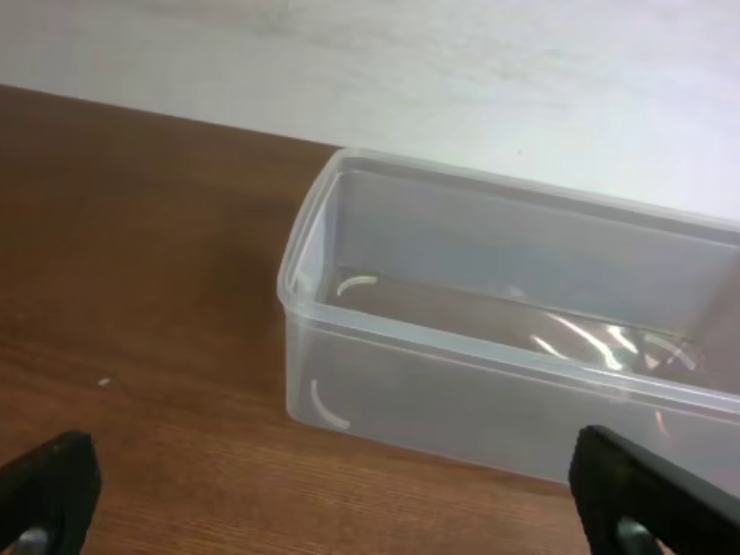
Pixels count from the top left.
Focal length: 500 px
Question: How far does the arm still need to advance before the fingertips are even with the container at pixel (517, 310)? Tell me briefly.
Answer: About 10.9 inches.

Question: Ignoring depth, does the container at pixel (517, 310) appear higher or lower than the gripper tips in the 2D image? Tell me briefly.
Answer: In the 2D image, the container at pixel (517, 310) appears higher than the gripper tips.

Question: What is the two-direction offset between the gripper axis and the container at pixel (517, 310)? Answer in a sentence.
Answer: It's 5.6 inches to the right and 5.0 inches down.

